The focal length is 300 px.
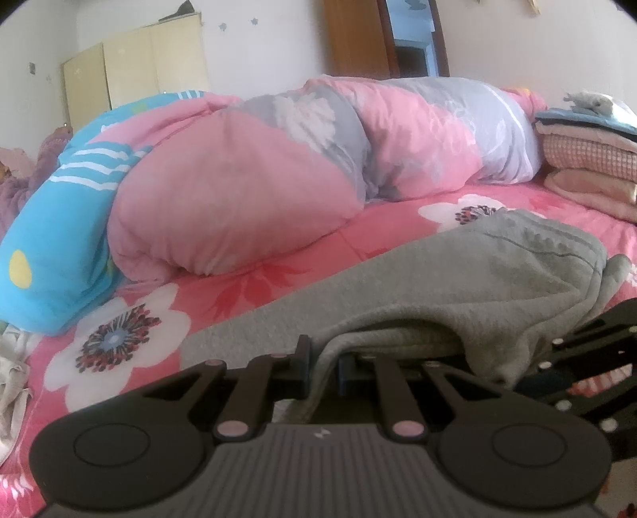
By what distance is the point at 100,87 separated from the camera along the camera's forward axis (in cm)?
127.3

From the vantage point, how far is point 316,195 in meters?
0.427

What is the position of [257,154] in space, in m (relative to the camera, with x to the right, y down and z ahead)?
(-0.089, -0.169, 0.392)

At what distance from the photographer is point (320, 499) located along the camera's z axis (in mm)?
41

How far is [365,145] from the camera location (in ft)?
1.547

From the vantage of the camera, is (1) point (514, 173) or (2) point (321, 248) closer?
(2) point (321, 248)

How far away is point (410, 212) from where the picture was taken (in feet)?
1.656

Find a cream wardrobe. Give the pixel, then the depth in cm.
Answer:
[131, 68], 132.4 cm

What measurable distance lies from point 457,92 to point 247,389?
0.634 metres

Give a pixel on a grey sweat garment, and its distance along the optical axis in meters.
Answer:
[438,287], 0.277 meters

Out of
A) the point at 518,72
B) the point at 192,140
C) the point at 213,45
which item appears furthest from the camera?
the point at 213,45

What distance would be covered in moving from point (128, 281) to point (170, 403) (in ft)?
1.356

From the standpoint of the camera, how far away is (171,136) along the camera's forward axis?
14.28 inches

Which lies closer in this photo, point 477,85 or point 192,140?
point 192,140

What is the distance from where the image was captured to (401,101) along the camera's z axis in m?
0.449

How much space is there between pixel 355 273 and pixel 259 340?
0.122m

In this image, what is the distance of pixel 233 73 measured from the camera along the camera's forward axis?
187.0 cm

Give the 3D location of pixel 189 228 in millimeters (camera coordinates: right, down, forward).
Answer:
(-174, -58, 365)

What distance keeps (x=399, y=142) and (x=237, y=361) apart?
42.6cm

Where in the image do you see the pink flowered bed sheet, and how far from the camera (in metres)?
(131, 339), 0.309 metres
